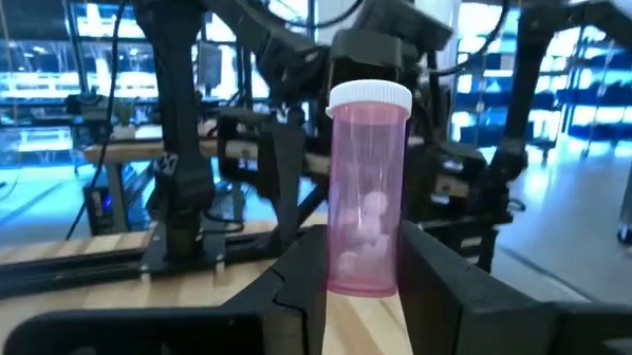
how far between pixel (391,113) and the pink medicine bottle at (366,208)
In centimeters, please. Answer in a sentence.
A straight line from pixel (391,113) to the pink medicine bottle at (366,208) would be 2.9 centimeters long.
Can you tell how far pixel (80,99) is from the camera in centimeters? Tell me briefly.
The depth of pixel (80,99) is 359.0 centimeters.
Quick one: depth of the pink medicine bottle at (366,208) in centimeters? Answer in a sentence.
Seen from the camera, the pink medicine bottle at (366,208) lies at a depth of 9.8 centimeters.
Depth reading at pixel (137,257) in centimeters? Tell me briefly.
The distance from the camera to pixel (137,257) is 56.7 centimeters.
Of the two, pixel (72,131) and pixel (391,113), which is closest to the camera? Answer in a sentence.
In the comparison between pixel (72,131) and pixel (391,113), the closer to the camera is pixel (391,113).
